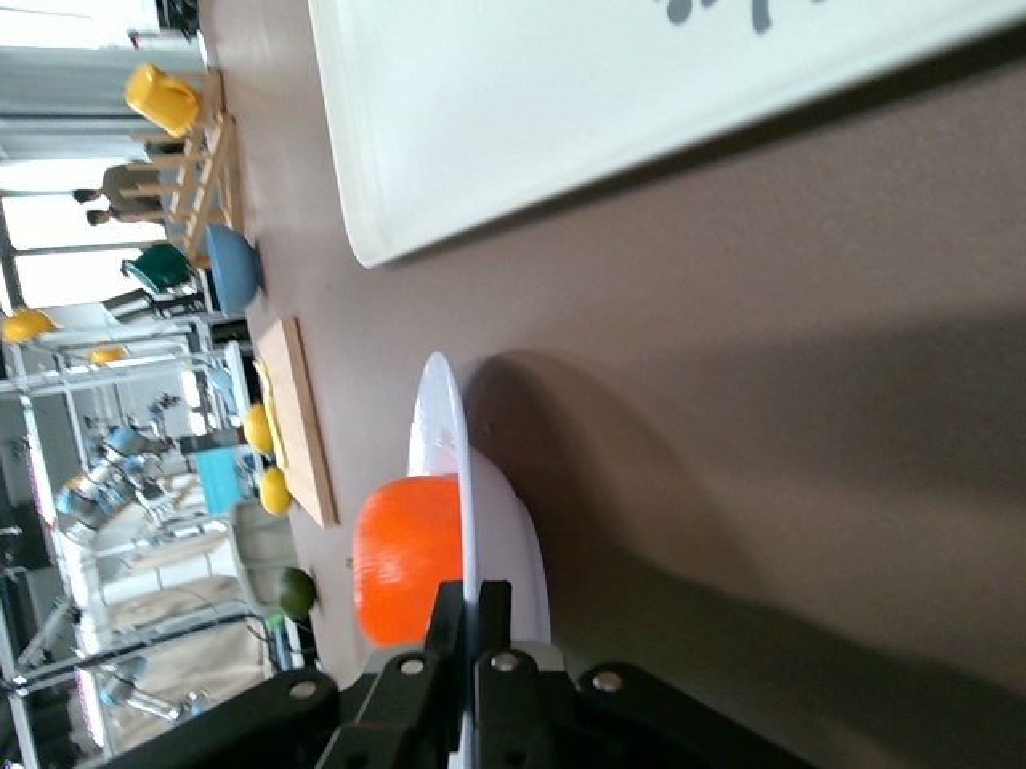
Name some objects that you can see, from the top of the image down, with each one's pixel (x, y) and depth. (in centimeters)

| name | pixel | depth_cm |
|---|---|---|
| yellow mug | [165, 100] | 86.8 |
| white tray | [446, 117] | 24.4 |
| blue bowl | [234, 261] | 86.8 |
| wooden cutting board | [279, 348] | 74.1 |
| yellow lemon | [257, 430] | 101.8 |
| yellow lemon | [274, 495] | 103.9 |
| orange fruit | [407, 542] | 20.3 |
| green avocado | [295, 588] | 105.9 |

